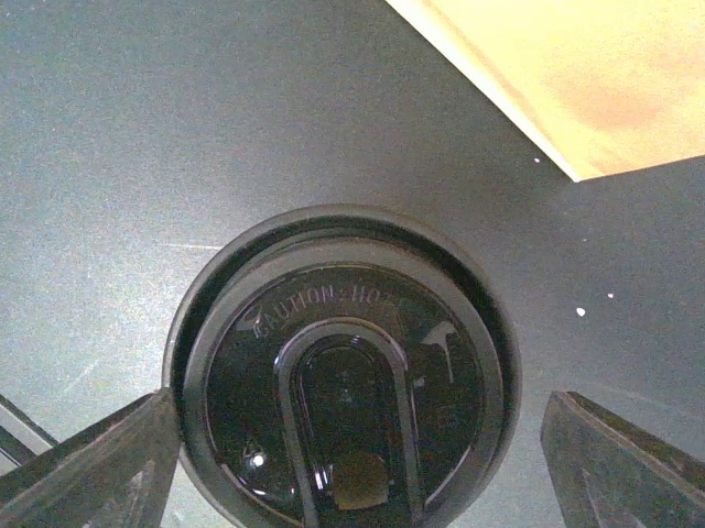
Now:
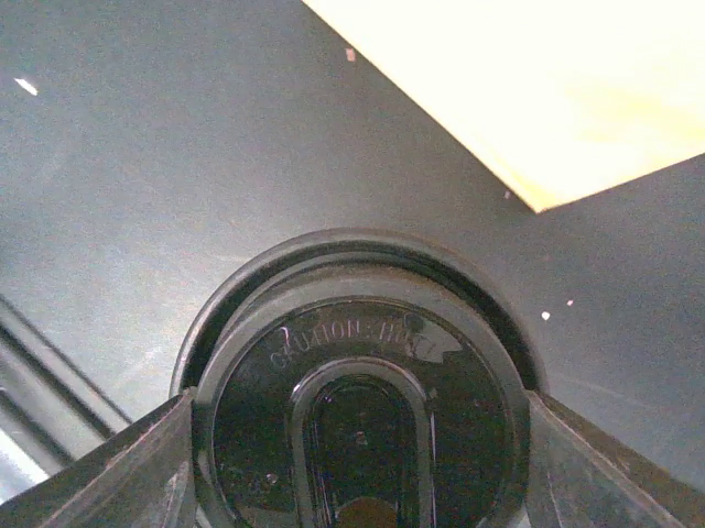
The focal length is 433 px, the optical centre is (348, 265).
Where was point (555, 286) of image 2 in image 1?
[593, 278]
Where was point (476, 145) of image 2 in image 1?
[505, 100]
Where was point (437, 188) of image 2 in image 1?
[452, 156]
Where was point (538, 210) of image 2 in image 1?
[576, 180]
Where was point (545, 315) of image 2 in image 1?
[580, 311]
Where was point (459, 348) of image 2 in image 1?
moved
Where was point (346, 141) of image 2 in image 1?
[335, 93]
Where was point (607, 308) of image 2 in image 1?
[653, 304]
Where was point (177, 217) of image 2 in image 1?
[116, 194]
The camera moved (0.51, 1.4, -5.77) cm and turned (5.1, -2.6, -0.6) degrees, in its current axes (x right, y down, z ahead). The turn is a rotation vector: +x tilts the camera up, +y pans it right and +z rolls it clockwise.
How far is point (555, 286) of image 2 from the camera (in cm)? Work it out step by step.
In image 1: (593, 278)
Lens distortion: small
With the camera's turn undone = (593, 278) rotated by (-5.1, 2.6, 0.6) degrees = (621, 320)
Disparity in x = 621 - 555 = 66 px
Pixels from centre = 621 - 348 = 273 px
Depth = (focal length · move right - pixels from centre · move ahead) / disparity = (433 · 0.51 - 273 · (-5.77)) / 66 = (220.83 - (-1575.21)) / 66 = 1796.04 / 66 = 27.2 cm
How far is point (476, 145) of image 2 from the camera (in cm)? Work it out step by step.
In image 1: (505, 100)
Lens distortion: small
With the camera's turn undone = (505, 100) rotated by (-5.1, 2.6, 0.6) degrees = (524, 142)
Disparity in x = 524 - 476 = 48 px
Pixels from centre = 524 - 348 = 176 px
Depth = (focal length · move right - pixels from centre · move ahead) / disparity = (433 · 0.51 - 176 · (-5.77)) / 48 = (220.83 - (-1015.52)) / 48 = 1236.35 / 48 = 25.8 cm
